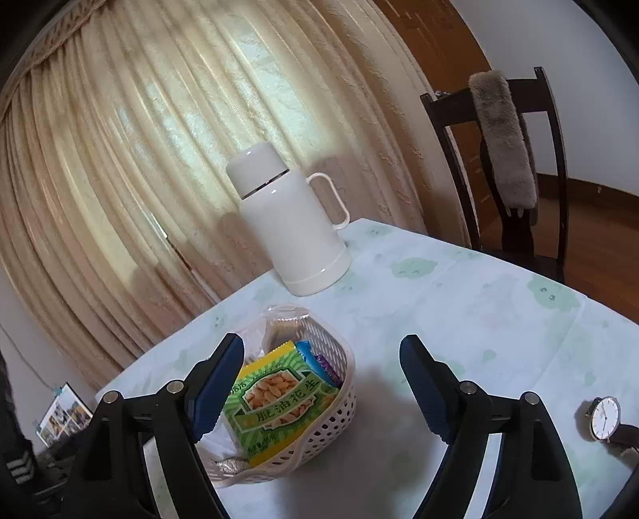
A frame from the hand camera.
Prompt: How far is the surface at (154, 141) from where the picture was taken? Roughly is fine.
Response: It's roughly 67cm from the lens.

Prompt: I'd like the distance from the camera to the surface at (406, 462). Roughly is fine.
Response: Depth: 13cm.

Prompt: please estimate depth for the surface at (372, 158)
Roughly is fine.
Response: About 95cm from the camera.

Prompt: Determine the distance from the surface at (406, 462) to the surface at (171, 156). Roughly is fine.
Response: Somewhere around 103cm.

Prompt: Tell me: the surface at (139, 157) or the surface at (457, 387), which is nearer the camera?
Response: The nearer one is the surface at (457, 387).

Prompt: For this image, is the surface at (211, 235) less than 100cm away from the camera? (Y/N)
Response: Y

